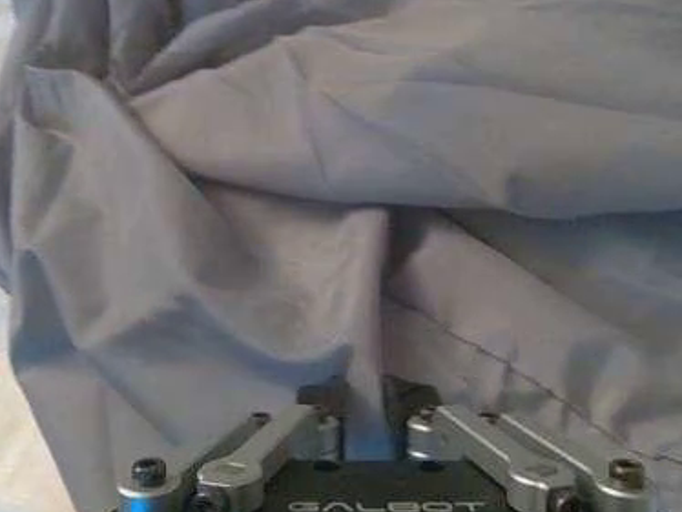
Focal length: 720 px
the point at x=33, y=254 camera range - 31.3 cm
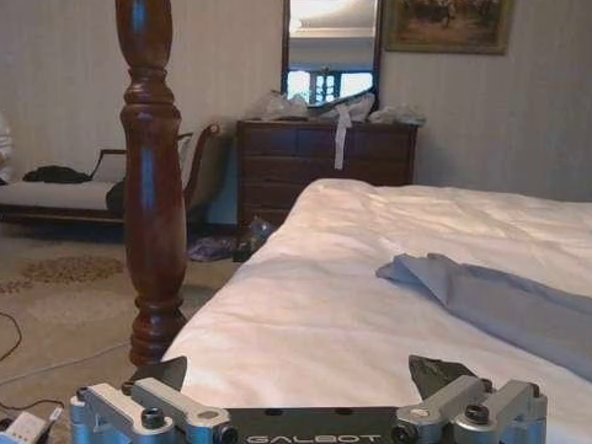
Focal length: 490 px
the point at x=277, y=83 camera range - 364.0 cm
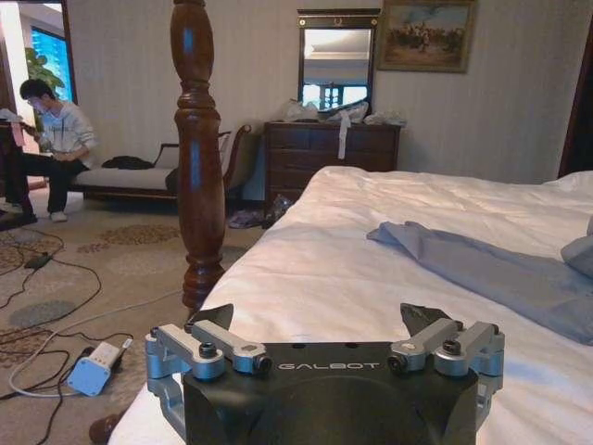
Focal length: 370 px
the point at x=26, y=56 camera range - 437.0 cm
